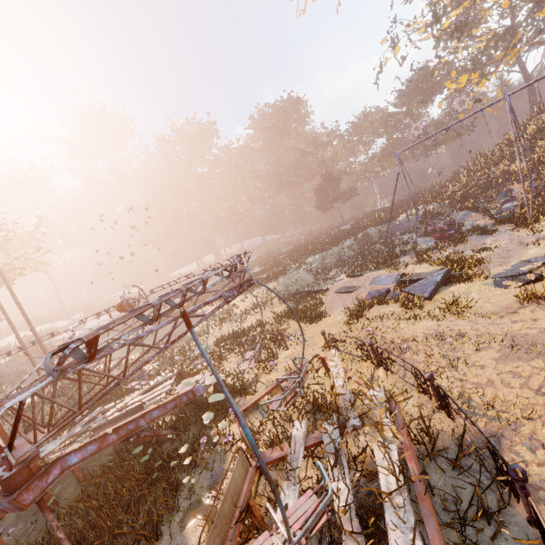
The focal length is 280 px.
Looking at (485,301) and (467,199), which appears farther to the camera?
(467,199)

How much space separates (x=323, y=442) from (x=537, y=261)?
9934 mm

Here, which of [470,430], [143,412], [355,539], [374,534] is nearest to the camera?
[355,539]

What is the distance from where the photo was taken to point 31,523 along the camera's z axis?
7414 millimetres

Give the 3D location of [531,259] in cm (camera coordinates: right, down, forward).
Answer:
(903, -45, 962)

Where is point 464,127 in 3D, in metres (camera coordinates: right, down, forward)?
(33.23, -25.03, 47.70)

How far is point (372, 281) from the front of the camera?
1474cm

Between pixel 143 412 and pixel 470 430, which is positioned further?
pixel 143 412

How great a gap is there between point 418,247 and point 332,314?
31.6 ft

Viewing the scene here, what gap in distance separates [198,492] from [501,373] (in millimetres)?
6394

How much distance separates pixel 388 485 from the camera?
3.41 meters

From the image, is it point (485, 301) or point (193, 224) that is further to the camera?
point (193, 224)

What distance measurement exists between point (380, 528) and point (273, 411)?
2982 millimetres

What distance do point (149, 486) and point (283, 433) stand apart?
3125 millimetres

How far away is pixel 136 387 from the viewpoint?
899cm

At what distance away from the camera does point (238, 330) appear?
1463cm

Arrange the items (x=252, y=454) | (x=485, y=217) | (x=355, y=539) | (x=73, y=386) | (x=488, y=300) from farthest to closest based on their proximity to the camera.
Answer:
1. (x=485, y=217)
2. (x=73, y=386)
3. (x=488, y=300)
4. (x=252, y=454)
5. (x=355, y=539)

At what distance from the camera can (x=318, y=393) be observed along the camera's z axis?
21.8 feet

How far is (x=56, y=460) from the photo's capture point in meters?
4.87

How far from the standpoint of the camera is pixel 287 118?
52.6m

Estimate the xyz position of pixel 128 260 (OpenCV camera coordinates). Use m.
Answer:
(-31.69, -2.65, 60.66)

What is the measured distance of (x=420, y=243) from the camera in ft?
60.7

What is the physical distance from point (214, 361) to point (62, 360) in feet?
37.1
